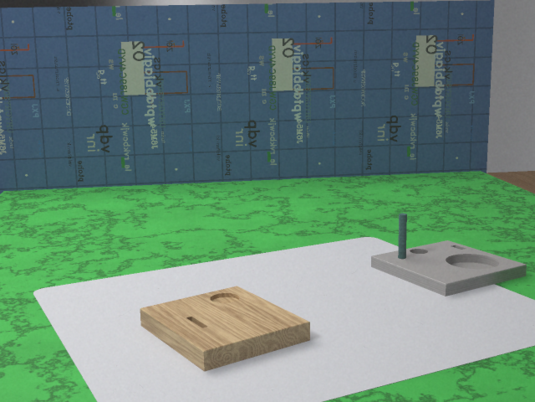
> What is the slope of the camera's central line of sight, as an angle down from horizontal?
12 degrees
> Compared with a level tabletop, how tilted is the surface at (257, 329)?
0 degrees
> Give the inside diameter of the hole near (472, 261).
5 cm
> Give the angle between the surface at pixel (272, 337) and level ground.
89 degrees
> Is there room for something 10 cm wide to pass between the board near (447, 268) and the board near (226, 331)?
yep
